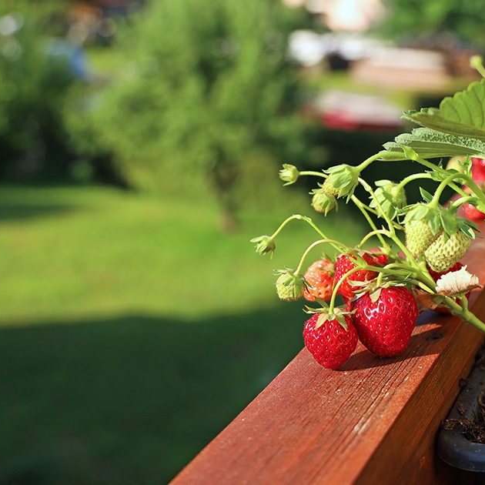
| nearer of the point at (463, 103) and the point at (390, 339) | the point at (463, 103) |
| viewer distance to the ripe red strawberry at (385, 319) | 49 centimetres |
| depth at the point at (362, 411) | 46 centimetres |
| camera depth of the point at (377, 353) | 50 centimetres |
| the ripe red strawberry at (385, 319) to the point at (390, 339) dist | 1 centimetre |
